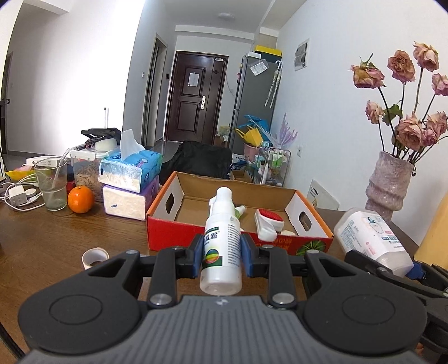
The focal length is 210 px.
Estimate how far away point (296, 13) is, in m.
1.925
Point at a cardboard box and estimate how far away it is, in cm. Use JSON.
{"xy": [178, 214], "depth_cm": 46.2}
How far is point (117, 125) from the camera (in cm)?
236.1
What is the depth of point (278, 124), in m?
2.534
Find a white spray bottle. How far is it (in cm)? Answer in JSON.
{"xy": [221, 263], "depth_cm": 11.8}
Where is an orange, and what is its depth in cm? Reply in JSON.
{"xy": [81, 198], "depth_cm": 36.8}
